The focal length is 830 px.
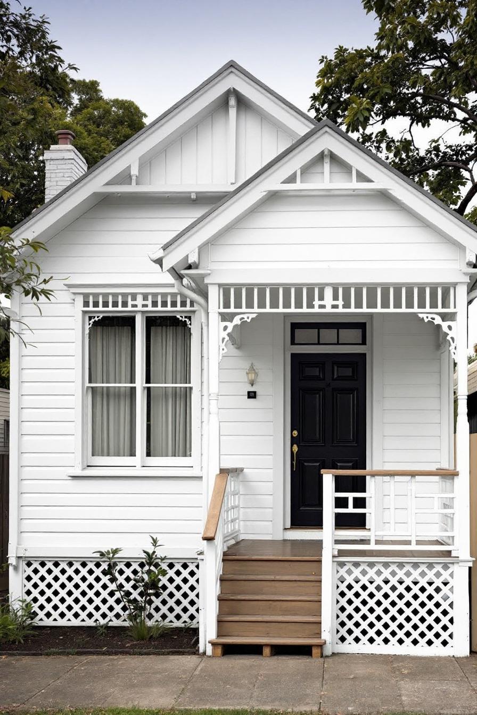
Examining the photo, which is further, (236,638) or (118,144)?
(118,144)

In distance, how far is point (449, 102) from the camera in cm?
1572

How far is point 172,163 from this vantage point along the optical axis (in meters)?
10.7

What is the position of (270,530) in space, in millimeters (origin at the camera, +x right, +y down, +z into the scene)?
(405, 2175, 10453)

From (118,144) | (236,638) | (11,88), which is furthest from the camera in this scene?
(118,144)

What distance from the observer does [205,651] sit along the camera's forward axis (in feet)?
27.7

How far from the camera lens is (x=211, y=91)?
1041 cm

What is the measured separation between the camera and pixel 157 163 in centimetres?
1070

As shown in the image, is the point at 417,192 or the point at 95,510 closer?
the point at 417,192

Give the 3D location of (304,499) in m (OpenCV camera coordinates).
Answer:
(0.85, 1.83, 10.70)

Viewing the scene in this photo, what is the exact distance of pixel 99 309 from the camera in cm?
1048

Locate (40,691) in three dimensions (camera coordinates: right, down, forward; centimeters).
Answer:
(-173, 291, 723)

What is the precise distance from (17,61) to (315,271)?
4695 millimetres

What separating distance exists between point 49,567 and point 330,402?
4107 mm

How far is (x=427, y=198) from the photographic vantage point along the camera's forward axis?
848 cm

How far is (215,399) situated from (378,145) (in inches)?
386

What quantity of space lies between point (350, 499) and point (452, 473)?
42.1 inches

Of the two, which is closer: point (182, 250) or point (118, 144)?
point (182, 250)

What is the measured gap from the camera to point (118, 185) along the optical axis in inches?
409

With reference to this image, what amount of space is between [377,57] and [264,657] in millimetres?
11790

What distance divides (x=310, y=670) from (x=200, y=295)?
4.20 metres

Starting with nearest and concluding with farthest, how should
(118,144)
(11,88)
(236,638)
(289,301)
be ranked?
(11,88)
(236,638)
(289,301)
(118,144)

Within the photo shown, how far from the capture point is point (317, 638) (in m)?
8.27
